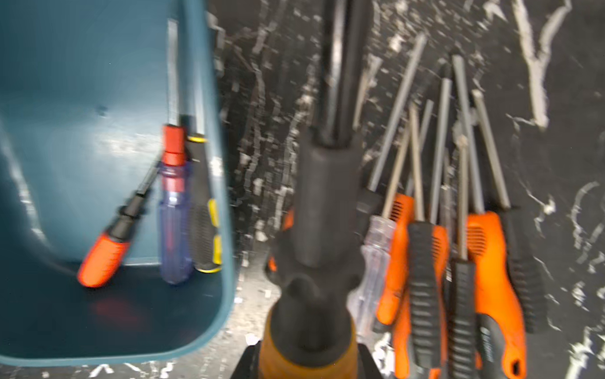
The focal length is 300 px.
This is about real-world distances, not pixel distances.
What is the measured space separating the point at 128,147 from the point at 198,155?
0.054 metres

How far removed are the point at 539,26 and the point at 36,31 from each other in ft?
0.999

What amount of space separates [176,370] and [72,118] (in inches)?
7.28

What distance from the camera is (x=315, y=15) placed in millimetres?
201

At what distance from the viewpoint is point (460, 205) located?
0.601ft

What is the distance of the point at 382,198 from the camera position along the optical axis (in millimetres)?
187

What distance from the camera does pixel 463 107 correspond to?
187 mm

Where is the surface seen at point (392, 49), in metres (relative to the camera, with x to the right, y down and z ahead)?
(0.060, -0.086, 0.196)

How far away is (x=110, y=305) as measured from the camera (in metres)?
0.194

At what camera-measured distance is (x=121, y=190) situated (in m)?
0.206

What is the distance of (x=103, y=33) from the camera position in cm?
18.1

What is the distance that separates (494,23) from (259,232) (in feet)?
0.662

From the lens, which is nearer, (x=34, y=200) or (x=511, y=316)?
(x=511, y=316)

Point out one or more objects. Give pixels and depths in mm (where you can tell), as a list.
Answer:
- box (34, 58): 181 mm
- dark shaft (344, 36)

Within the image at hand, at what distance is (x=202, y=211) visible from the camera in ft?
0.608

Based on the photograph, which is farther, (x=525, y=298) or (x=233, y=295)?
(x=525, y=298)

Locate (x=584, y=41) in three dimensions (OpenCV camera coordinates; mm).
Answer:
(175, -85, 180)

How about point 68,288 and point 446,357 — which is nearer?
point 446,357
